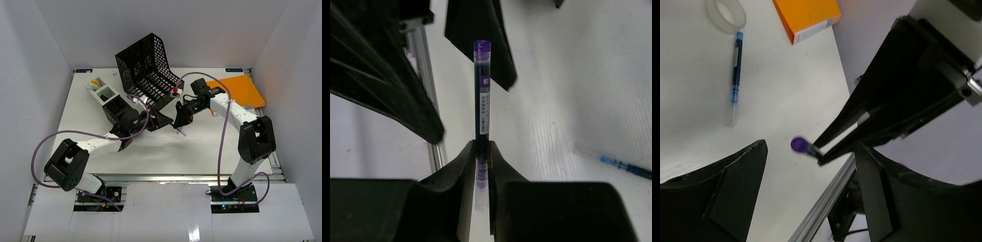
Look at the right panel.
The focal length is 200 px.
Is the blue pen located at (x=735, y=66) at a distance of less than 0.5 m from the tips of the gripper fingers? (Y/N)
Y

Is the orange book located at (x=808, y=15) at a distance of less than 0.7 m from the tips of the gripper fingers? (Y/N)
Y

